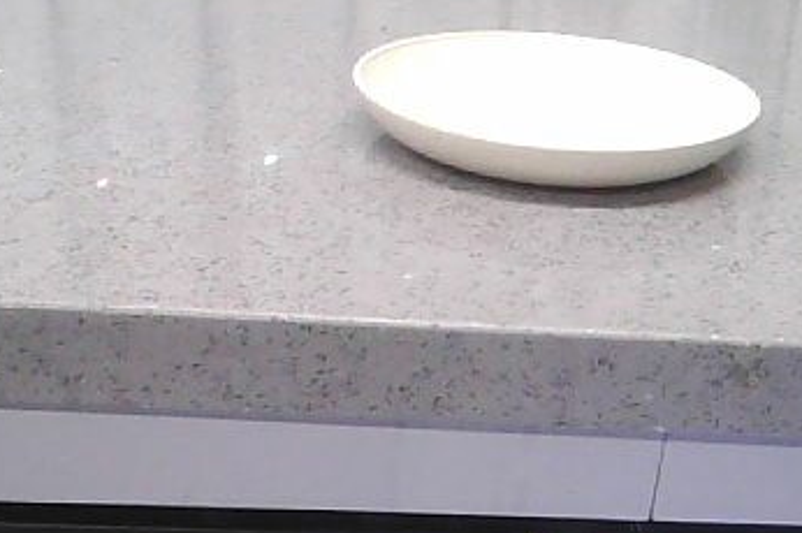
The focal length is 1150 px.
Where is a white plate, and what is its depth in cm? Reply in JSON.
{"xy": [536, 107], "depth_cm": 60.4}
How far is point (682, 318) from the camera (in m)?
0.40
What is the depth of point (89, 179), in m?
0.47
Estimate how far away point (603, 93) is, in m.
0.61
